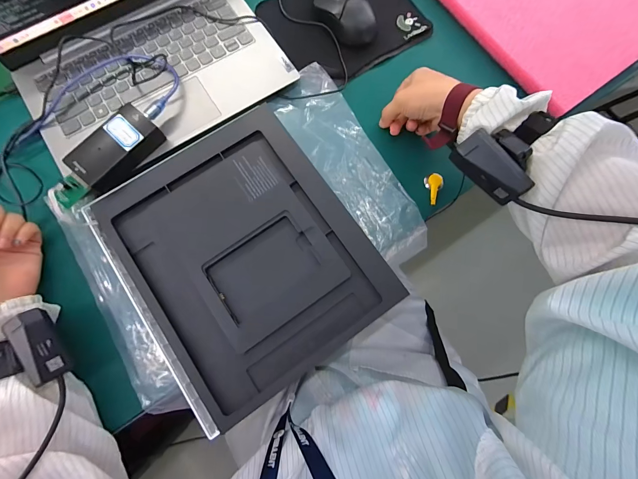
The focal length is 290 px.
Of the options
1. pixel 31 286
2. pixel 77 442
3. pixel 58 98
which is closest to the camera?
pixel 77 442

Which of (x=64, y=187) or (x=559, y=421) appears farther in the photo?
(x=64, y=187)

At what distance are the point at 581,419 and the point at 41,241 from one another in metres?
0.52

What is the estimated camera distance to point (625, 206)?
22.2 centimetres

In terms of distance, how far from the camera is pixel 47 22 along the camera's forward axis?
379 millimetres

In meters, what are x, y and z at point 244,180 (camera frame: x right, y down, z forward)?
(-0.089, -0.071, 0.348)

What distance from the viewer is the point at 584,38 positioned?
1.376 ft

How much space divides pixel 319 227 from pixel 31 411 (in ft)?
1.08

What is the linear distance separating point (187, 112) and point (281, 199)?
6.98 inches

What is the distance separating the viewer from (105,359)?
1.088 feet

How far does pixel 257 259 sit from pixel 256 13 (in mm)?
363

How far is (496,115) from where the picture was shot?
26.6cm

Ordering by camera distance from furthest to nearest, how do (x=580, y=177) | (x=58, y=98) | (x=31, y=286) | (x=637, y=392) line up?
(x=58, y=98) → (x=31, y=286) → (x=580, y=177) → (x=637, y=392)

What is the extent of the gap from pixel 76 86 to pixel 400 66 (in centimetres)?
43.9

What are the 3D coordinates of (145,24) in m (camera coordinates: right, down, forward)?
(-0.243, -0.301, 0.407)

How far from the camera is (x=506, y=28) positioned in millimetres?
422

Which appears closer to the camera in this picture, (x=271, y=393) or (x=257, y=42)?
(x=271, y=393)

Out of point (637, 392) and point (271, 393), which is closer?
point (637, 392)

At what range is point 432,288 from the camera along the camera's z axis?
1252 millimetres

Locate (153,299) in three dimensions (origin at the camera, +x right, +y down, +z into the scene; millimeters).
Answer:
(-185, 67, 326)

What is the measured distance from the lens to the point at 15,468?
0.26m

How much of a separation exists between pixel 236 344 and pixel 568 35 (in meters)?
0.62

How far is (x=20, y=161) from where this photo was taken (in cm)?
37.2
